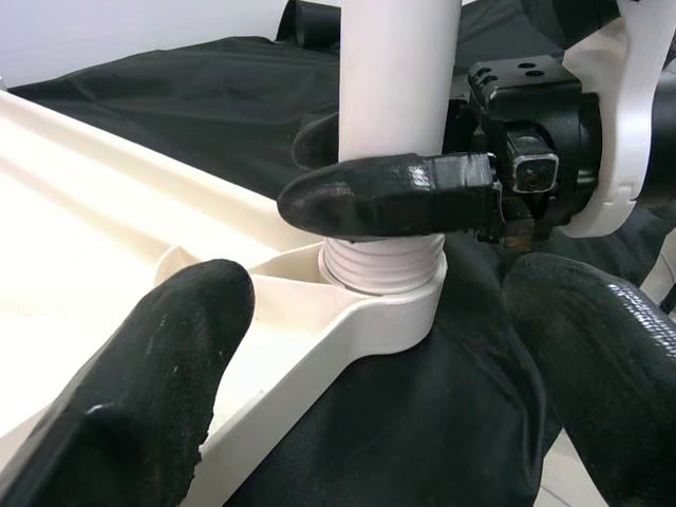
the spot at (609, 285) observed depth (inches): 2.8
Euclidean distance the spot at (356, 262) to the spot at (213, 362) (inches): 3.6
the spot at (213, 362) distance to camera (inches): 3.1
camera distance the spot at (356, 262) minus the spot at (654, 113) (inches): 1.8
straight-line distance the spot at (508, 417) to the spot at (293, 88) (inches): 13.7
